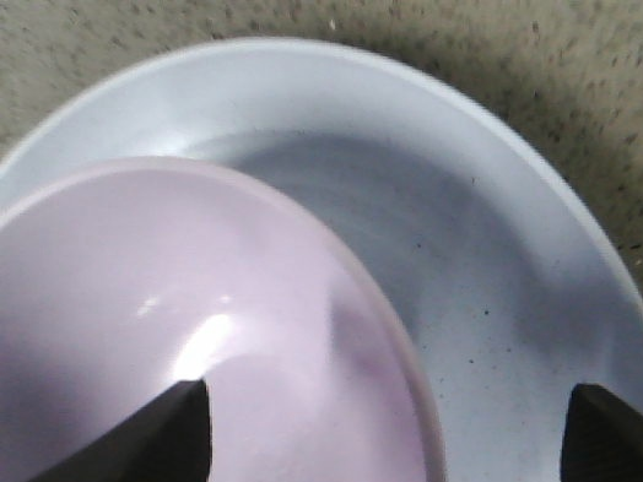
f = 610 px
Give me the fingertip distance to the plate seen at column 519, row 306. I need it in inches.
1.8 inches, roughly.
